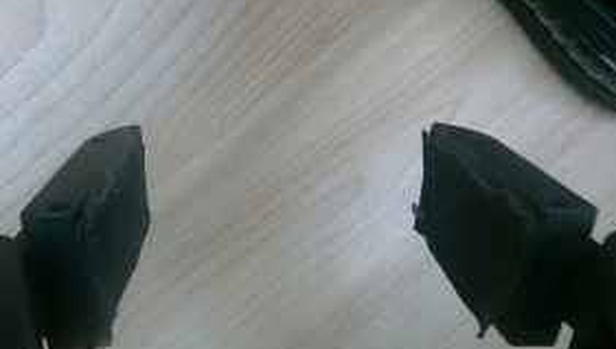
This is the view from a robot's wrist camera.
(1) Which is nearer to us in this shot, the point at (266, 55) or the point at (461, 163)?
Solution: the point at (461, 163)
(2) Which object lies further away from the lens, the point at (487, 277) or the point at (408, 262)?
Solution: the point at (408, 262)
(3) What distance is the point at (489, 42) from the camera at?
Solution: 19.4 cm
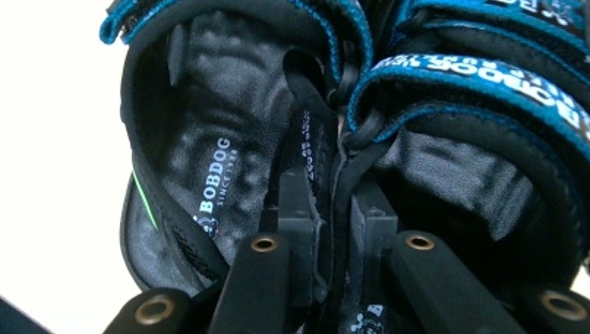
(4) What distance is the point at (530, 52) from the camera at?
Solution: 9.5 cm
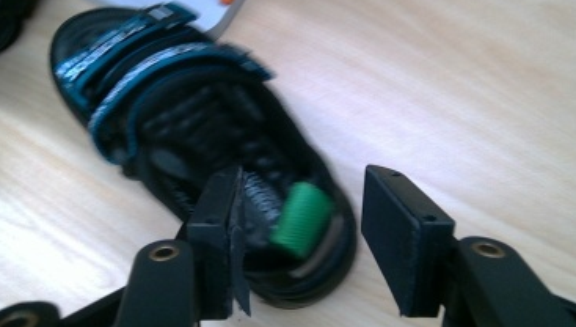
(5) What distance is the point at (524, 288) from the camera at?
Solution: 5.8 cm
